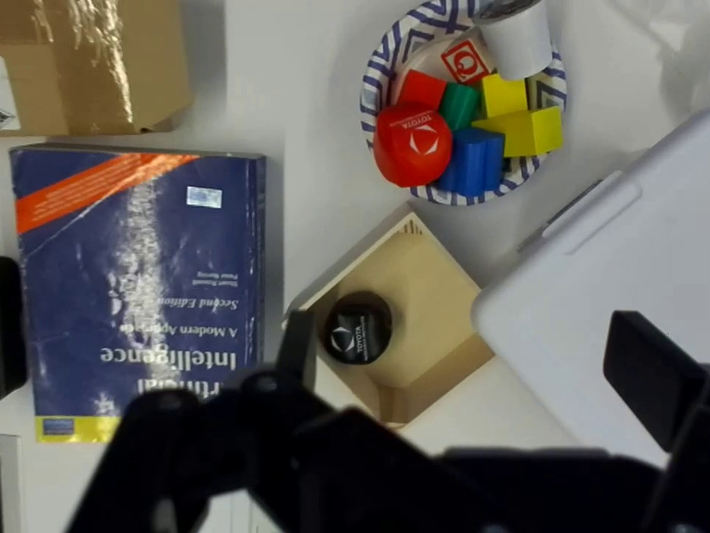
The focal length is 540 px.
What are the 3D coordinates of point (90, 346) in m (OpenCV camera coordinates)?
(-0.210, 0.063, 0.432)

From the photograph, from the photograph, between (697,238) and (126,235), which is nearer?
(697,238)

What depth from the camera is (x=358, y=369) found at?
0.472m

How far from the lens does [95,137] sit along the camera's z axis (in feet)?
1.400

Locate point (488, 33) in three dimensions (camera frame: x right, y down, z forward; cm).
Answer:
(8.9, -15.5, 36.1)

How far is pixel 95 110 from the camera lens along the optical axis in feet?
1.261

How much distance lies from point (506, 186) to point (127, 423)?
0.361 m

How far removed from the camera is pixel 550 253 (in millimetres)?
338

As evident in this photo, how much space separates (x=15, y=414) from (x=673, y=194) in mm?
558

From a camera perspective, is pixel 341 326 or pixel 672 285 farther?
pixel 341 326

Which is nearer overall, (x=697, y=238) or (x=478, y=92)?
(x=697, y=238)

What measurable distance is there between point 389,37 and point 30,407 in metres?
0.443

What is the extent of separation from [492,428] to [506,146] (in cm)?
25.1

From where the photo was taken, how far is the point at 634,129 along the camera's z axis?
0.439m

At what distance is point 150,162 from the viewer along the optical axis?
0.402 m

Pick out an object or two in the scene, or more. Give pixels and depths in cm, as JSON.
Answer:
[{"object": "black ball", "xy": [358, 329], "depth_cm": 41.3}, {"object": "red ball", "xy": [413, 145], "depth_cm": 36.8}, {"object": "patterned bowl", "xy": [376, 92], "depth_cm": 40.1}, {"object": "open wooden tray", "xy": [435, 296], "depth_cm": 46.4}]

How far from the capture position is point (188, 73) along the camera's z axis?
425 millimetres

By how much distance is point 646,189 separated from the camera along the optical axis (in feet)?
1.081
